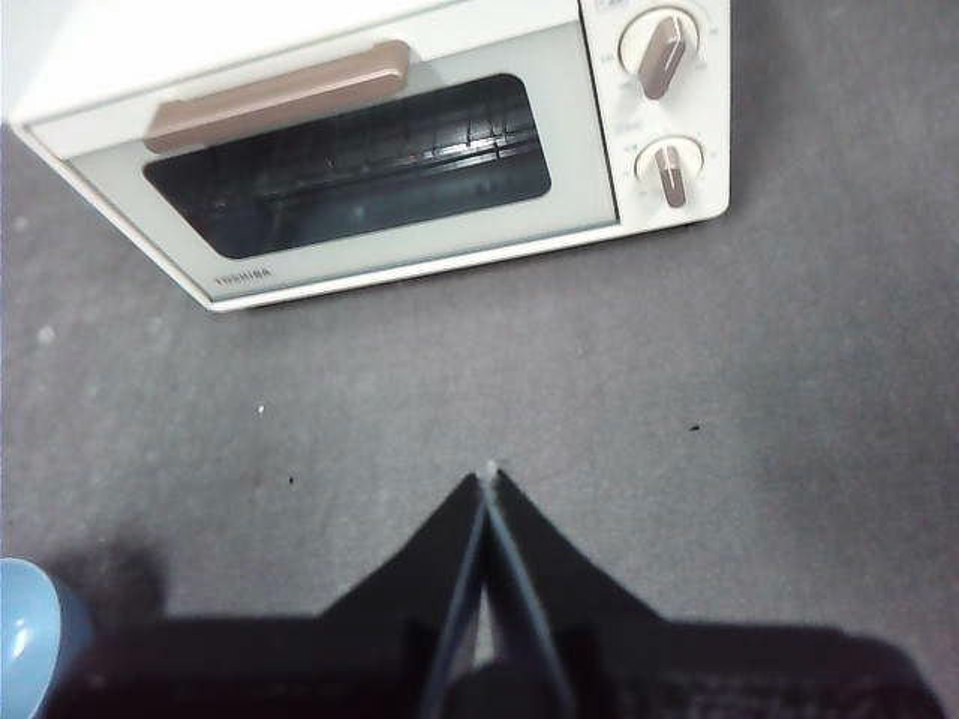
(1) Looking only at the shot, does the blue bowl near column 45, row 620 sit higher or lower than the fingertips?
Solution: lower
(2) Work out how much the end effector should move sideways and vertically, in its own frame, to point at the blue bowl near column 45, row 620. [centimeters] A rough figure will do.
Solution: 27 centimeters left; 22 centimeters down
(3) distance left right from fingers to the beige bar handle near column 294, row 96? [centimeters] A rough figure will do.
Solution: 9 centimeters left
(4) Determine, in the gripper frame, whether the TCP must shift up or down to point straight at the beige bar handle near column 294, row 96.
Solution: up
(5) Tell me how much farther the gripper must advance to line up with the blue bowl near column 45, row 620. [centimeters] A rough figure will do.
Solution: 21 centimeters
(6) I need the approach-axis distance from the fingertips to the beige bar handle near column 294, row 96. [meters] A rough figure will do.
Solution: 0.21 meters
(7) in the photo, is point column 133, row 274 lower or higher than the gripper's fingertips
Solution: higher
